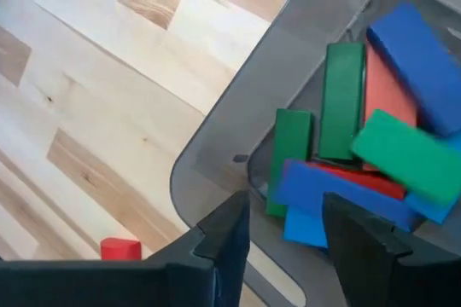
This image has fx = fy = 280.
**Between the red rounded block at column 119, row 248 and the green block at column 421, row 162, which would min() with key set to pixel x return, the green block at column 421, row 162 or the red rounded block at column 119, row 248?**
the red rounded block

**If this photo were printed mirror-reversed across a two-page spread, which page would the red rounded block at column 119, row 248 be on, right or left?**
right

**Which side of the photo, bottom or top, should a crop start from so that the green block at column 421, row 162 disappears before the red rounded block at column 119, row 248?**
top

**Using a depth slice that isolates whichever of the green block at column 421, row 162 and the red rounded block at column 119, row 248 is nearer, would the slice exclude the red rounded block at column 119, row 248?**
yes

